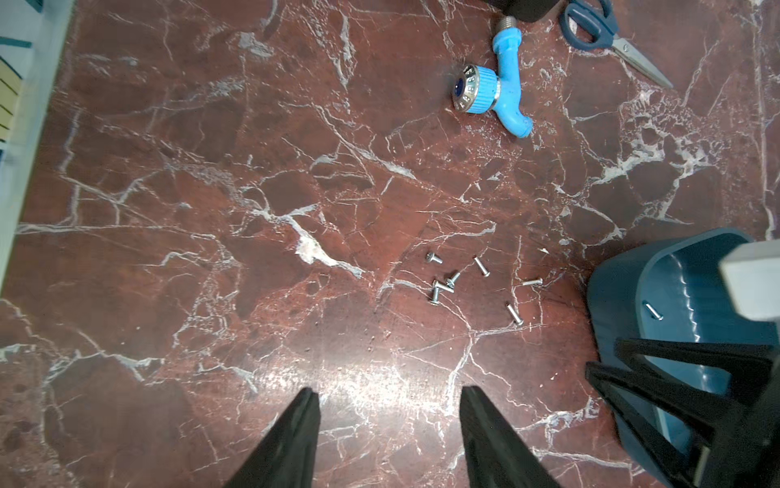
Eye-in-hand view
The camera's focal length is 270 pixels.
- how far the blue pipe fitting located at (483, 92) from gripper fingers
In cm, please. Round it. Return JSON.
- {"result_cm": 26}
